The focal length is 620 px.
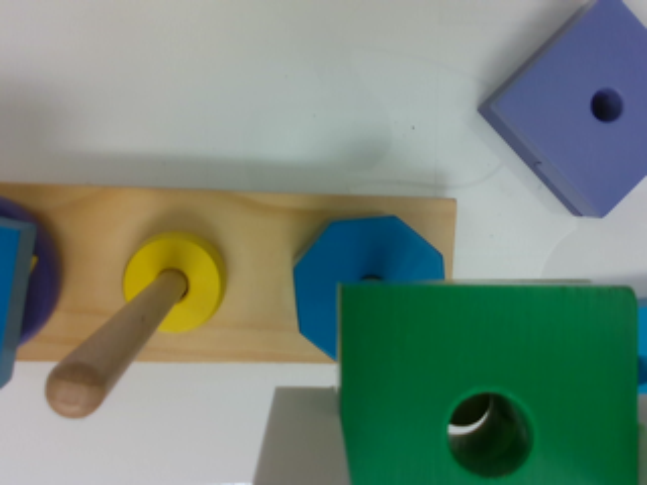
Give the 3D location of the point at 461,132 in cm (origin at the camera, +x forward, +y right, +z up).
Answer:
(33.2, 7.3, 5.8)

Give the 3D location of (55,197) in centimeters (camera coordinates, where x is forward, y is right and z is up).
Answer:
(30.0, -12.9, 2.1)

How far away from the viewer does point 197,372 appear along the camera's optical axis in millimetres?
334

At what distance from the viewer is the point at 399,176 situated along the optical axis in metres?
0.332

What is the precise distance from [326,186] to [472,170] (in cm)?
7.9

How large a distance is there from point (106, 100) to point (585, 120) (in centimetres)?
24.0

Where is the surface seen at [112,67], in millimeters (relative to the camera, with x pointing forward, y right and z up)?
(316, -107, 88)

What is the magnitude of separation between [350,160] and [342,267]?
7.3cm

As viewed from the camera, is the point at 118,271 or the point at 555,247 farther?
the point at 555,247

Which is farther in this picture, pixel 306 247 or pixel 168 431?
pixel 168 431

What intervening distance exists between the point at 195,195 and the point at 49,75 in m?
0.096

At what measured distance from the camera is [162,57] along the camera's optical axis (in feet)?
1.040

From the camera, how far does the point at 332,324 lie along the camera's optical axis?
0.933 feet

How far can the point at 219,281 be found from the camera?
0.291 metres

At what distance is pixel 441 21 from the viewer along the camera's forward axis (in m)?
0.325

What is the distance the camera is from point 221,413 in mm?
337

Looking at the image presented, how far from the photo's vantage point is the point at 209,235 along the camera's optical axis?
30.8cm

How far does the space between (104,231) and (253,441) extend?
13.8 cm

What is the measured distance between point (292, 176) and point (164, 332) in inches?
4.04

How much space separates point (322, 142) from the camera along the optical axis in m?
0.327

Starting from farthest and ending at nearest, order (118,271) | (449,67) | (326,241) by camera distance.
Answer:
(449,67)
(118,271)
(326,241)

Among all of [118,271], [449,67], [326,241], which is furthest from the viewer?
[449,67]

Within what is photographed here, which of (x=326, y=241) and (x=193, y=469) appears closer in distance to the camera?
(x=326, y=241)
